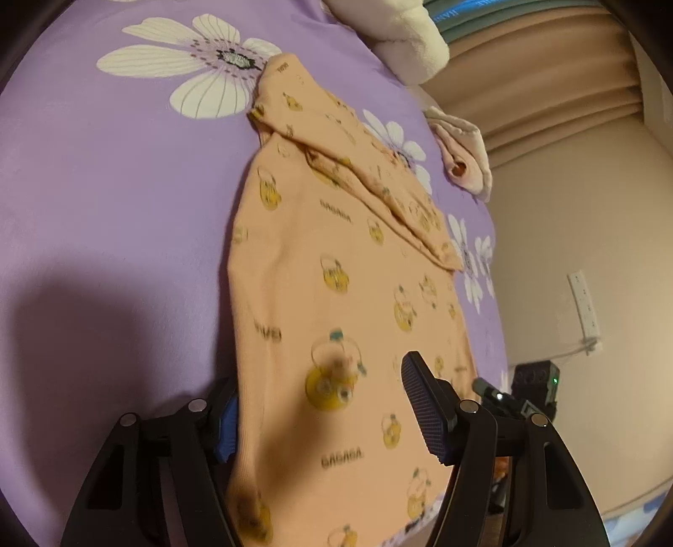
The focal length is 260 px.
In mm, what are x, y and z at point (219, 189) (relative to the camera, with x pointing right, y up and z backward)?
(-62, 53, -122)

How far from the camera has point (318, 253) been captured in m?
0.16

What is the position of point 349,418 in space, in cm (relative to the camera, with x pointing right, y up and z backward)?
(0.8, -7.4, -13.6)

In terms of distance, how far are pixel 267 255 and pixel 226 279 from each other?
2.6 cm

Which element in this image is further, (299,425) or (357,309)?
(357,309)

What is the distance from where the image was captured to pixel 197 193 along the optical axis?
0.364 ft

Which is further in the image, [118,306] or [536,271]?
[536,271]

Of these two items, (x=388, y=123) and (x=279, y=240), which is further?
(x=388, y=123)

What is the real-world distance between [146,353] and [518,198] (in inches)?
67.98

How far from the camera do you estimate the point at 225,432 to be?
0.07 m

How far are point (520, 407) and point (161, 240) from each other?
1.128 feet

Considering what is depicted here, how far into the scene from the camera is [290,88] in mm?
188

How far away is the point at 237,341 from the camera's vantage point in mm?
101

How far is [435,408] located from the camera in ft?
0.24

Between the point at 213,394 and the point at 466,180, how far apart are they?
706 mm

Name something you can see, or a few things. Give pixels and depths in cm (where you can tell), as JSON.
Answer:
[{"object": "small orange shirt", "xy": [336, 269], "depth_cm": 17.0}, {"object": "cream plush blanket", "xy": [403, 38]}, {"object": "pink cloth", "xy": [462, 155], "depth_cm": 55.8}, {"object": "purple flowered bedsheet", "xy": [105, 189]}]

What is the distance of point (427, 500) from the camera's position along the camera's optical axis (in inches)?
6.74

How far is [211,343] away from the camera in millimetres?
96
